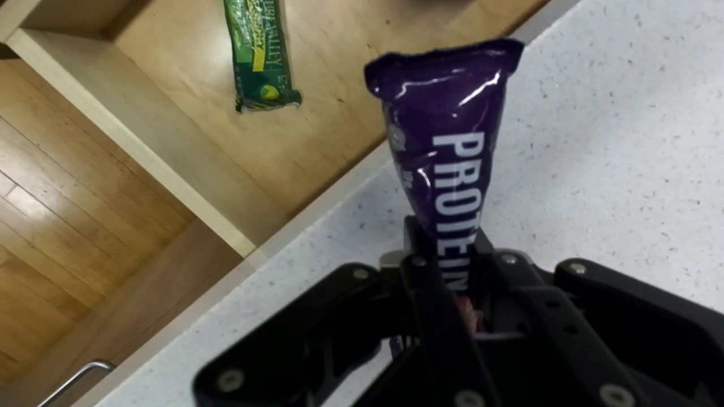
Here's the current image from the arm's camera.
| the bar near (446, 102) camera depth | 115 millimeters |
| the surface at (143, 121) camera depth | 275 millimeters |
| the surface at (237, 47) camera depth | 299 millimeters |
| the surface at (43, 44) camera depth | 237 millimeters |
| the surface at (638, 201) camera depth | 222 millimeters |
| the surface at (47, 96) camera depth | 974 millimeters |
